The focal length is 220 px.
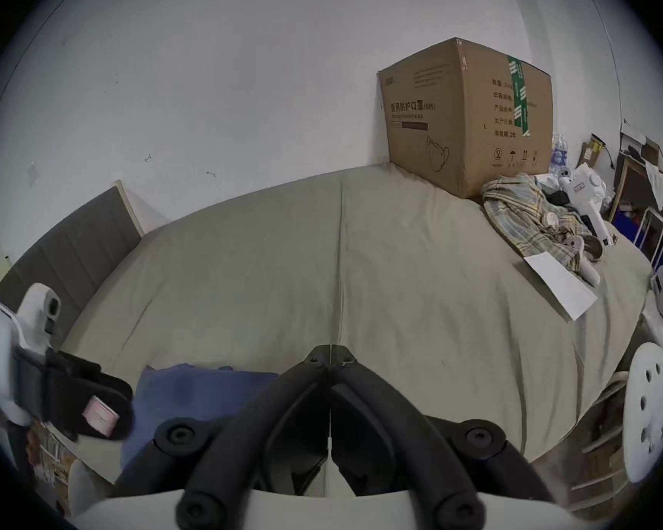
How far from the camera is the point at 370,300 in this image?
1.092ft

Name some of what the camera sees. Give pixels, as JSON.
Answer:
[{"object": "shirt", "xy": [196, 391]}]

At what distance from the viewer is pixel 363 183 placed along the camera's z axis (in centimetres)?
80.2

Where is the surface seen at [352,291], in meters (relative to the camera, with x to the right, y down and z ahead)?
(0.035, 0.044, 0.356)

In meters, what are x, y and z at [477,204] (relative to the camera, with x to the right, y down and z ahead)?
(0.427, -0.172, 0.529)

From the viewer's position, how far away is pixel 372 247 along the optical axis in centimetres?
44.5

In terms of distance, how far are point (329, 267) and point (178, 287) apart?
0.383 meters

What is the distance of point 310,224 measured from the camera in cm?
57.9

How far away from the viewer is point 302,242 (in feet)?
1.670

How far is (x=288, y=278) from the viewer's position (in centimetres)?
41.3

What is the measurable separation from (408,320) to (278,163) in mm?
973

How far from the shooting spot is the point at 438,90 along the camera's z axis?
47.6 centimetres

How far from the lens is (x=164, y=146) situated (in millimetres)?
786

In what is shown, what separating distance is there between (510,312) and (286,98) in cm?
111.3

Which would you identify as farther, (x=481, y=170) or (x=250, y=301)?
(x=481, y=170)

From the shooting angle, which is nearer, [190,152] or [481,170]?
[481,170]

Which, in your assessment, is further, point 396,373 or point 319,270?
point 319,270

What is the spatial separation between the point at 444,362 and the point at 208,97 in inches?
49.15
